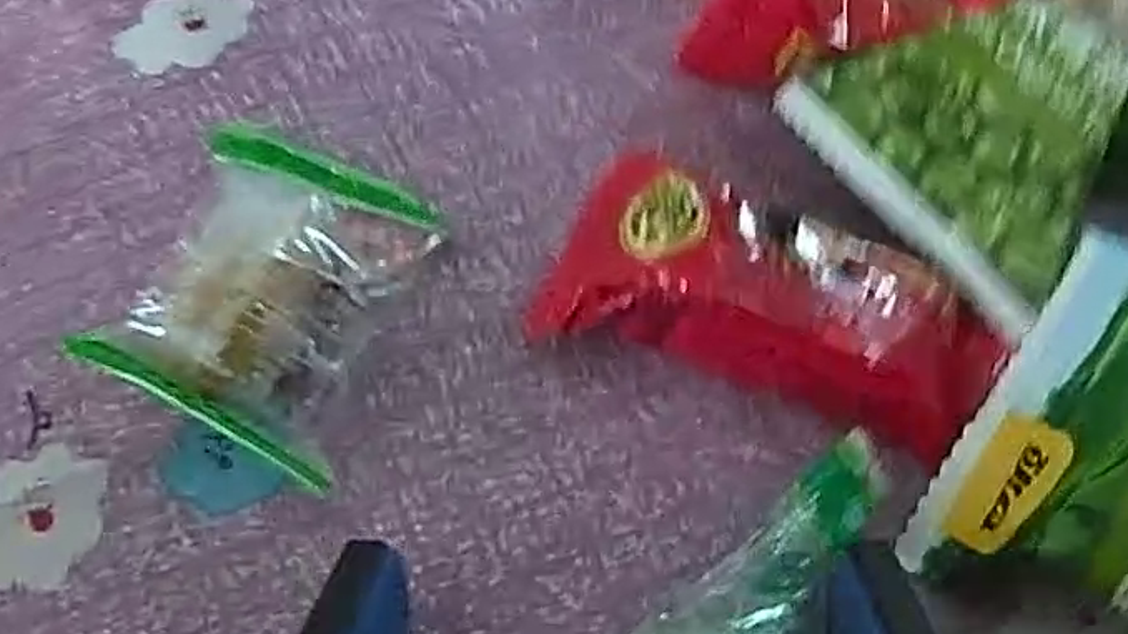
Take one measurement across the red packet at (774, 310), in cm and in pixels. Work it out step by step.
Real size ≈ 2.4 cm
Opposite edges: (750, 386), (803, 219)
Size in pixels = √((803 - 750)² + (386 - 219)²) = 175 px
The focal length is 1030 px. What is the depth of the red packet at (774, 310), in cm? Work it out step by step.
Distance from the camera = focal length × real size / size in pixels = 1030 × 2.4 / 175 = 14.1 cm
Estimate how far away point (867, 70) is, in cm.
14.7
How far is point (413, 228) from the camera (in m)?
0.150
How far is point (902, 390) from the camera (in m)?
0.131
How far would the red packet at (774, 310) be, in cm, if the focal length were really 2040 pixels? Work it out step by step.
Distance from the camera = focal length × real size / size in pixels = 2040 × 2.4 / 175 = 28.0 cm
